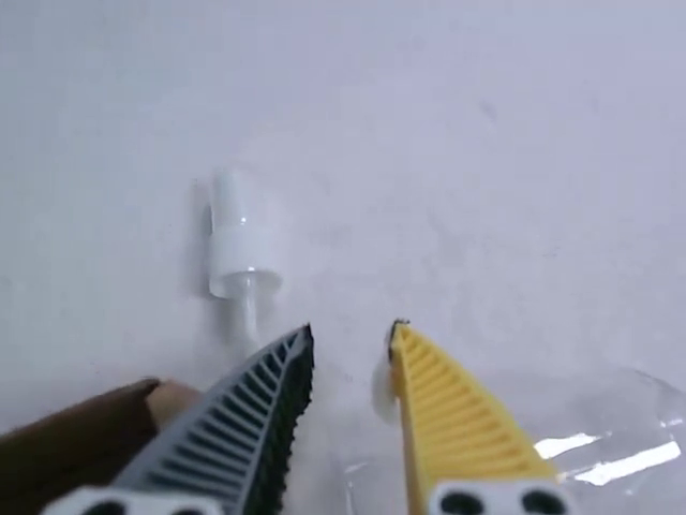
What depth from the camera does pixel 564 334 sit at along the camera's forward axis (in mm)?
154

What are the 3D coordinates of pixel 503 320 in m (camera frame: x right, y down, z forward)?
(0.054, 0.022, 0.155)

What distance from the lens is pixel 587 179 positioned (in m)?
0.167

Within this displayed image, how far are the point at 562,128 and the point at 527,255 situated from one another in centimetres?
5.0

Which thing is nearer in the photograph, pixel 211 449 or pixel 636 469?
pixel 211 449

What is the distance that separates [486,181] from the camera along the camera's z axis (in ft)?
0.551

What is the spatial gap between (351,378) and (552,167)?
99 mm

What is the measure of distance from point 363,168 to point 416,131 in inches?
0.94

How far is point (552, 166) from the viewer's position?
0.169m

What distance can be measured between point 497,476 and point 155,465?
0.059 m

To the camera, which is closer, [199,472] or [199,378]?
[199,472]

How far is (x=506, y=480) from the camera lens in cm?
8.2

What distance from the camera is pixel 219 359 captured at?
0.520 ft

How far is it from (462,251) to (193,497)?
11.2 centimetres

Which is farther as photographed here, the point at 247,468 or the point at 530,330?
the point at 530,330

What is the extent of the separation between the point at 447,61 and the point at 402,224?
0.067 metres

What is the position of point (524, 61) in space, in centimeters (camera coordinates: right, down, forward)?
(7.1, -7.0, 18.0)

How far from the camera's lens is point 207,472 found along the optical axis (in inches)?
3.35

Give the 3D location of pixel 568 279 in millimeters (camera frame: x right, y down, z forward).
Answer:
(76, 9, 158)

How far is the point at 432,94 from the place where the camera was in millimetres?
178

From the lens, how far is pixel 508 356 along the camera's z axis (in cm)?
15.2
